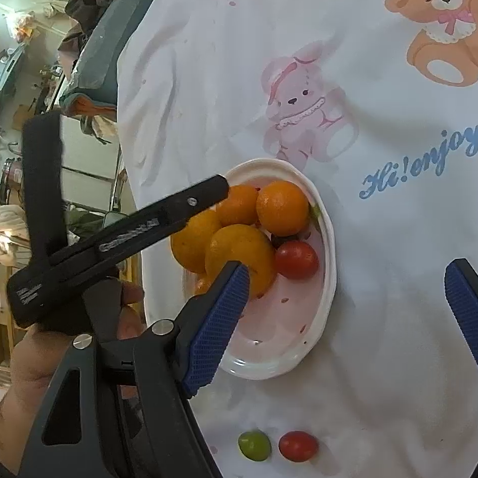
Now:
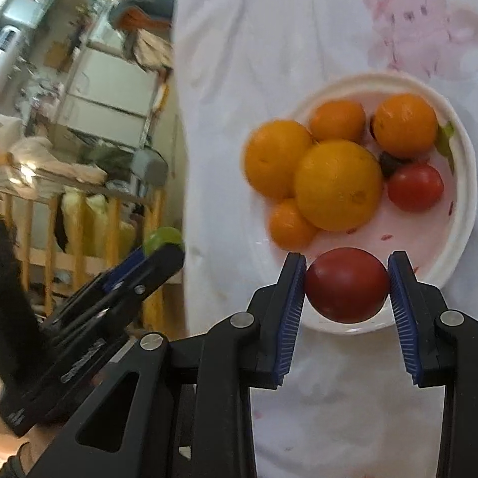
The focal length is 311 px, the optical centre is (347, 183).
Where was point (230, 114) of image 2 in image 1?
hidden
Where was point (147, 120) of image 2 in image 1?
[114, 182]
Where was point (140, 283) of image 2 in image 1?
moved
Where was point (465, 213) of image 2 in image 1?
[329, 283]
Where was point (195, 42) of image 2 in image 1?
[136, 125]
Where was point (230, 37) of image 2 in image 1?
[163, 121]
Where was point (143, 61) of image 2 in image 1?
[101, 135]
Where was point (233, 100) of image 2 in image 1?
[168, 182]
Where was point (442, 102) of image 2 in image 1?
[309, 186]
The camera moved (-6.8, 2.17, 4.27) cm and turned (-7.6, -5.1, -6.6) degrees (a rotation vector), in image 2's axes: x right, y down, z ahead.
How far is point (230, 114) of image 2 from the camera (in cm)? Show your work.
Same point in image 1: hidden, so can't triangulate
Estimated depth: about 33.6 cm
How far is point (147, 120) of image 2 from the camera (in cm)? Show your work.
Same point in image 1: (114, 182)
Lens distortion: too large to triangulate
Estimated depth: about 207.7 cm
